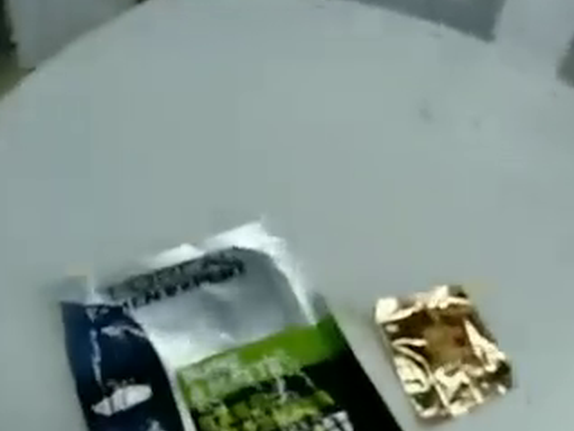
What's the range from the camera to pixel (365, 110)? 32.2 centimeters
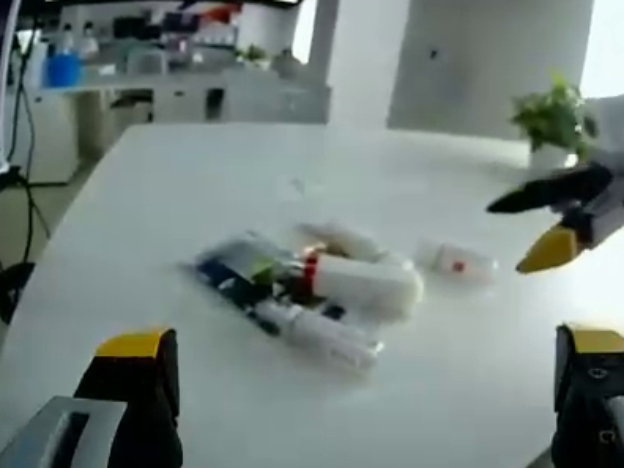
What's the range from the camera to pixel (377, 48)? 259.1 centimeters
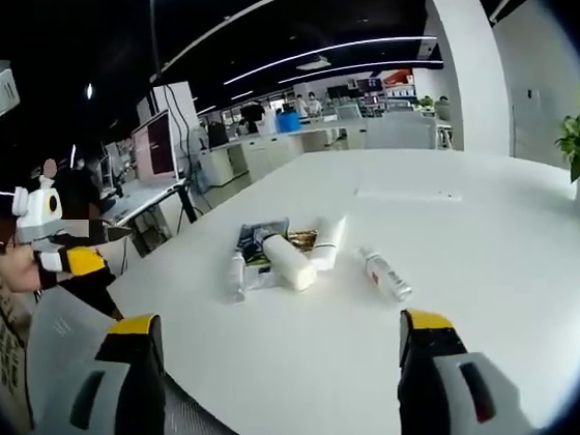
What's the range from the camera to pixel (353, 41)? 327.2 centimeters
